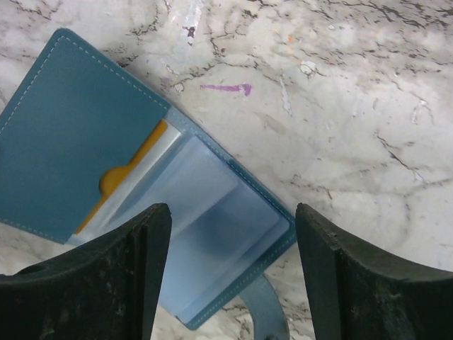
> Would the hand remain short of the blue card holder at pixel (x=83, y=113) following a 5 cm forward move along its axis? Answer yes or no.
No
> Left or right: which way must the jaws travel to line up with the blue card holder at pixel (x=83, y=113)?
In the photo, the blue card holder at pixel (x=83, y=113) is found to the left of the gripper.
